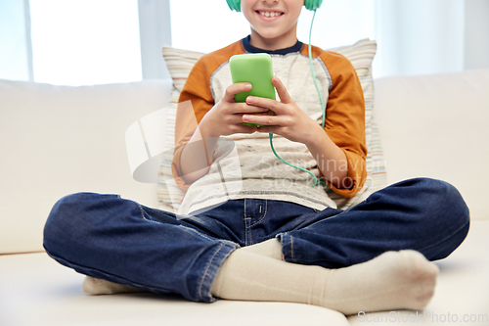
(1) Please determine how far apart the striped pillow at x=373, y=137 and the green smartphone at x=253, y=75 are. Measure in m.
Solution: roughly 0.48 m
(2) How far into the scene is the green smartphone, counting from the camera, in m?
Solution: Close to 1.02 m.
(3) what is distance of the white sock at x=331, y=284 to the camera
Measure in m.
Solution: Its depth is about 0.90 m.
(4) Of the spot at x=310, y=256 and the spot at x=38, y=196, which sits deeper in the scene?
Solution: I'd go with the spot at x=38, y=196.
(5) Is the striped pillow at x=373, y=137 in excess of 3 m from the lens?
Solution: nope
